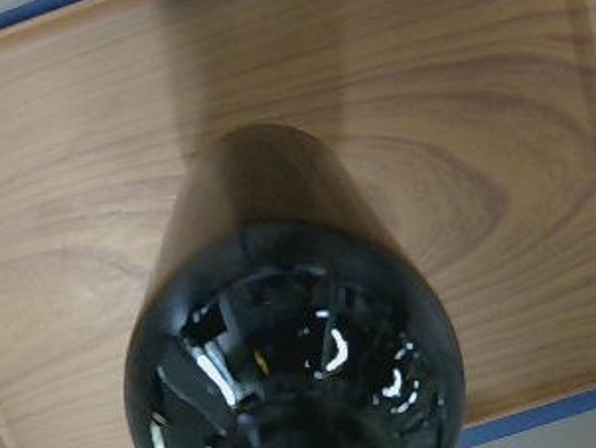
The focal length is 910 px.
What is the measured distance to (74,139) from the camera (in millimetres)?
360

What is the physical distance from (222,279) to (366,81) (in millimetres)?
195

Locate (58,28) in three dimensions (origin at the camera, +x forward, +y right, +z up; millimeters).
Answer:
(347, -91, 74)

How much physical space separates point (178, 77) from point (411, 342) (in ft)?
0.663

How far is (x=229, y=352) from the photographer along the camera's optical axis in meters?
0.178

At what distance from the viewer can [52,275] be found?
0.376 metres

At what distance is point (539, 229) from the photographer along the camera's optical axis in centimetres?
39.0

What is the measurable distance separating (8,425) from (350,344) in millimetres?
265

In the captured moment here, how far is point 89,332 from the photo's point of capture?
38.5 cm

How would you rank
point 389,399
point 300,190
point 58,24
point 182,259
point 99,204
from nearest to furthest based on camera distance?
point 389,399 < point 182,259 < point 300,190 < point 58,24 < point 99,204

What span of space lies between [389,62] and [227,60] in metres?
0.063

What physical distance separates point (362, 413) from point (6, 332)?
250 mm

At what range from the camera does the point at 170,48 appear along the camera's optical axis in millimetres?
354

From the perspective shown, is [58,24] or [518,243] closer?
[58,24]

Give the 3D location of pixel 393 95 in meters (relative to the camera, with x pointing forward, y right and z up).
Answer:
(0.367, 0.038, 0.051)

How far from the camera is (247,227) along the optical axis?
19.9 centimetres

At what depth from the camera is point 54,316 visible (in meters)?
0.381

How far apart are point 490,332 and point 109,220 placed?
172mm

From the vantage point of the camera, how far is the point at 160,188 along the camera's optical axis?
1.212 feet

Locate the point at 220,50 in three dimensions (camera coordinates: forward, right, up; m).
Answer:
(0.355, -0.030, 0.067)

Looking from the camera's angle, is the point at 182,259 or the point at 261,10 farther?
the point at 261,10

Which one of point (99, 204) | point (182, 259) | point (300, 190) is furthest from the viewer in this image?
point (99, 204)

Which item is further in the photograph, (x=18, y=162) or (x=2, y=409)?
(x=2, y=409)
